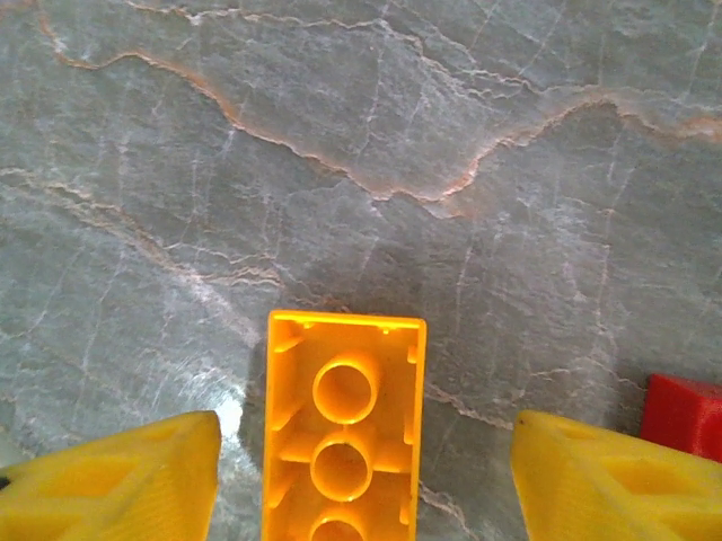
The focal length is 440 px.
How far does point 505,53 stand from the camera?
0.343 ft

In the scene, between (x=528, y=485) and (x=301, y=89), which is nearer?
(x=528, y=485)

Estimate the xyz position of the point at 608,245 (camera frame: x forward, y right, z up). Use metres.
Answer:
(0.102, 0.056, 0.005)

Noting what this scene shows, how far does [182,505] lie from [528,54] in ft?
0.391

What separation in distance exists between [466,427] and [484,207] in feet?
0.175

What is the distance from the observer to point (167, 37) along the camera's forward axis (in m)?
0.116

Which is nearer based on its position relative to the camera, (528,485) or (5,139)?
(528,485)

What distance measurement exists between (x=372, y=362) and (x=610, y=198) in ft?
0.218

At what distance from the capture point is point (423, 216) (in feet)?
0.353

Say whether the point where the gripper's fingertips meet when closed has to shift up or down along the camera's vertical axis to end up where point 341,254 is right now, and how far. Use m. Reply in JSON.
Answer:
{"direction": "up", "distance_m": 0.038}

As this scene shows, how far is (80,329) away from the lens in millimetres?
120

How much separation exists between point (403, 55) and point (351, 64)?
0.013 meters

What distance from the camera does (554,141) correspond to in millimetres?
103

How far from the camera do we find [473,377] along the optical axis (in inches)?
4.18

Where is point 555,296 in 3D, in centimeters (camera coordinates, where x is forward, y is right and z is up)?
(10.4, 4.5, -0.7)

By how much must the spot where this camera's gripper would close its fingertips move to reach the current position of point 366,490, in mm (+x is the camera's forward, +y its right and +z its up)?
(3, 0, -14)

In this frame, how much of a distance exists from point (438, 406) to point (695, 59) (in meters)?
0.100

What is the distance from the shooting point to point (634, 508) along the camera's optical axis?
57 millimetres

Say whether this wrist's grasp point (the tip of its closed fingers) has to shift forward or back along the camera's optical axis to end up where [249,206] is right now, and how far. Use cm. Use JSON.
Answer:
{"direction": "forward", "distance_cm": 2.0}

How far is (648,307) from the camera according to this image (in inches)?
3.97

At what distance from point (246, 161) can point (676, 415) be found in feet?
0.372

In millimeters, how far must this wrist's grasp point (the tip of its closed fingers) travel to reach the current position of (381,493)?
16

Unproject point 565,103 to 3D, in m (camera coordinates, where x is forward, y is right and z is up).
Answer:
(0.103, 0.047, 0.038)

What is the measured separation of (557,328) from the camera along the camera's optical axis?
10.4 centimetres
